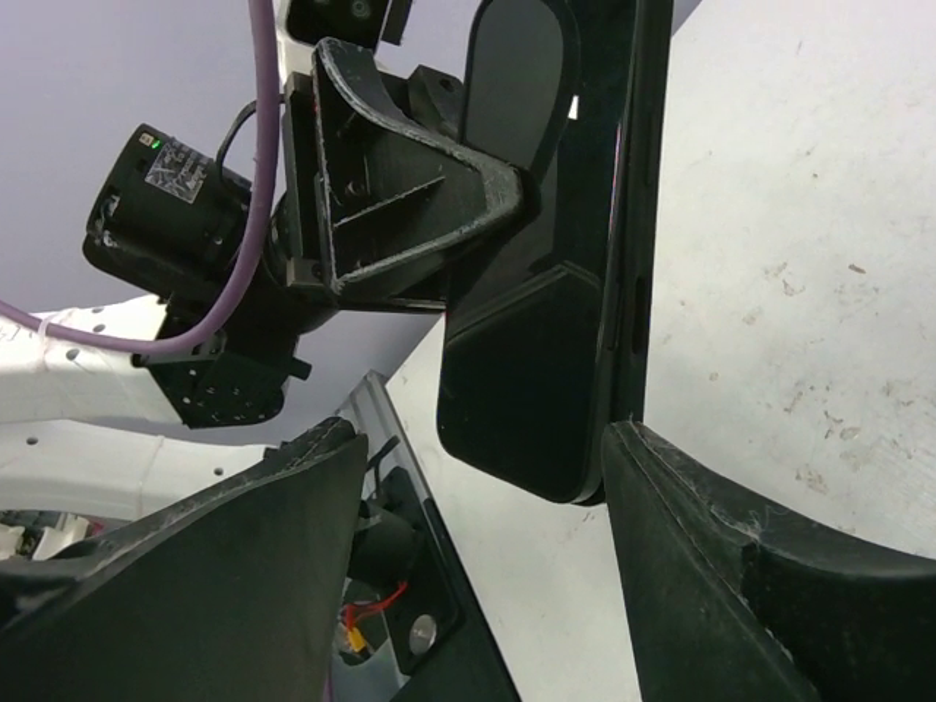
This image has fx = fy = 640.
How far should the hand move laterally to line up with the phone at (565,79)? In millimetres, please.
22 mm to the right.
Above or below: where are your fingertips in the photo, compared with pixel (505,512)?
Above.
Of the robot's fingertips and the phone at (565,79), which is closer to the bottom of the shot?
The robot's fingertips.
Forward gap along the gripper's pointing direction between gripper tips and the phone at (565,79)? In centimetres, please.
~8.3 cm.
